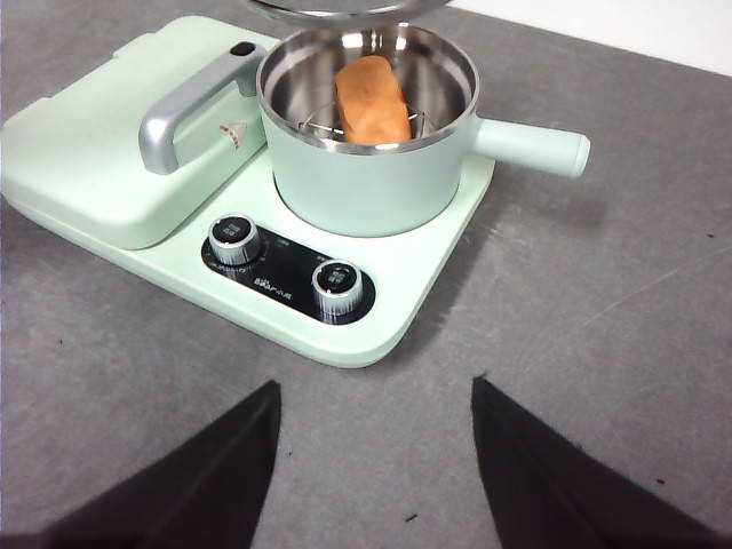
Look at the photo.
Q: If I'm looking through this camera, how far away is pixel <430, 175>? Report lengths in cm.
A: About 35.4 centimeters
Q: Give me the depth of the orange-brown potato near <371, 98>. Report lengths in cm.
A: About 35.8 centimeters
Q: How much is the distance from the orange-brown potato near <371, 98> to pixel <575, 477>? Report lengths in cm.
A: About 31.9 centimeters
